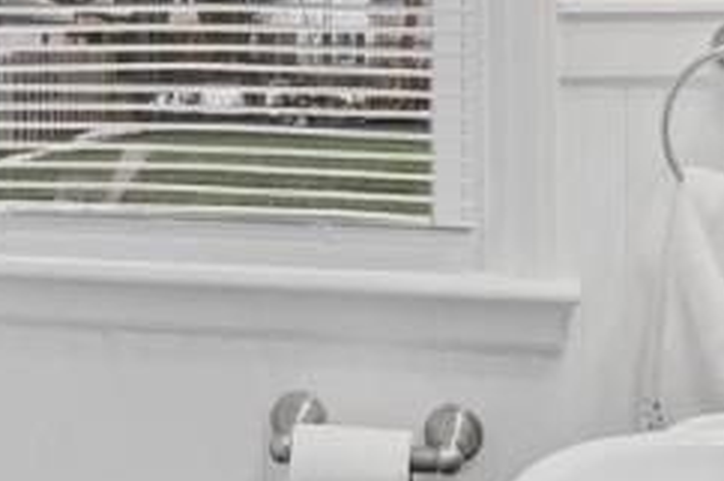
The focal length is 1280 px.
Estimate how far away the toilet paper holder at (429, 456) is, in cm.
133.6
